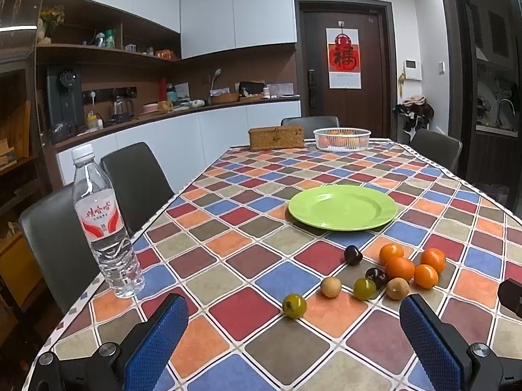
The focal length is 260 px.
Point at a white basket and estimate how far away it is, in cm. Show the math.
Location: (333, 139)
Opposite edges: (315, 139), (369, 139)
Span in the image = 369 - 315 = 54 px
True span ≈ 23.9 cm
Depth = focal length · true span / span in the image = 260 · 23.9 / 54 = 115.1 cm
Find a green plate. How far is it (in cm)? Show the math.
Location: (325, 207)
Opposite edges: (288, 208), (396, 208)
Span in the image = 396 - 288 = 108 px
True span ≈ 21.8 cm
Depth = focal length · true span / span in the image = 260 · 21.8 / 108 = 52.5 cm
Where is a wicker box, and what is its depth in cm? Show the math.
Location: (281, 137)
Opposite edges: (250, 139), (303, 135)
Span in the image = √((303 - 250)² + (139 - 135)²) = 53 px
True span ≈ 24.7 cm
Depth = focal length · true span / span in the image = 260 · 24.7 / 53 = 121.2 cm
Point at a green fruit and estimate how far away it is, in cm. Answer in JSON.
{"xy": [363, 288], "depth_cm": 29.5}
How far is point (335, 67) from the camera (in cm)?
226.8
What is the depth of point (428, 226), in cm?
45.1
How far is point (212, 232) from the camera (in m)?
0.484
